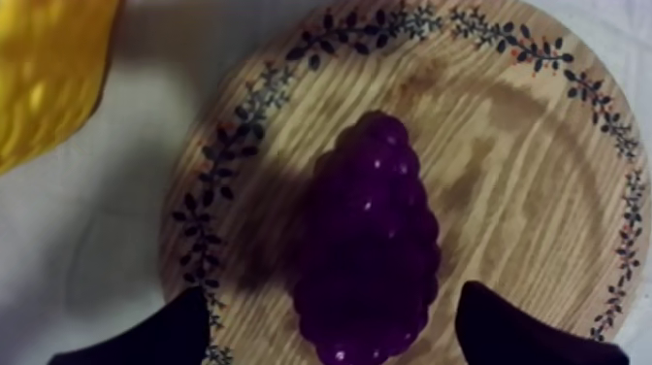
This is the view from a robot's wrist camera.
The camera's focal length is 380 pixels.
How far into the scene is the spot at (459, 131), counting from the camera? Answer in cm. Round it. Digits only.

19

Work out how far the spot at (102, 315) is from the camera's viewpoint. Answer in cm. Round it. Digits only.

22

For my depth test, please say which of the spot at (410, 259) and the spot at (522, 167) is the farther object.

spot at (522, 167)

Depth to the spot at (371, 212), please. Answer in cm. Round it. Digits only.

17

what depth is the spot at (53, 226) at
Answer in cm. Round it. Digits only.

21

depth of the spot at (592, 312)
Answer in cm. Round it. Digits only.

21

